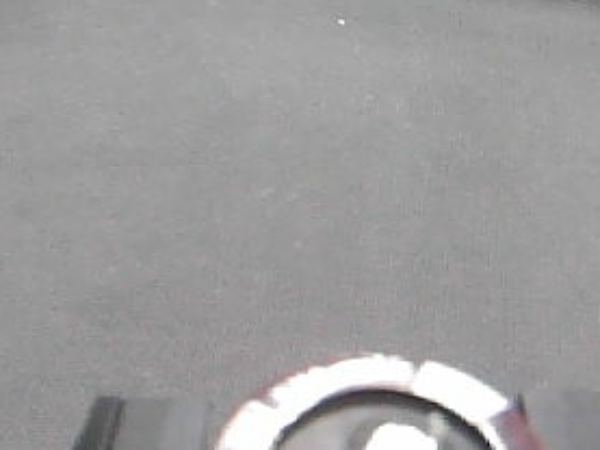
the depth at the spot at pixel 336,65, in millimeters? Roughly is fine.
=> around 758mm
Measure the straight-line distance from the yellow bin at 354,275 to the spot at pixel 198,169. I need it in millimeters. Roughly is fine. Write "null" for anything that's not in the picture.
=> null
The spot at pixel 304,165 closer than 300mm to the lens?
=> no
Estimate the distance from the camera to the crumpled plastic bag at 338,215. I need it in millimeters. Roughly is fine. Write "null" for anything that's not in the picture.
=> null
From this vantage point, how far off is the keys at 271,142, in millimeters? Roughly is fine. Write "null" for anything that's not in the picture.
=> null
Find the dark grey mat and give the pixel. Write "null" for anything that's not in the picture.
=> 321,133
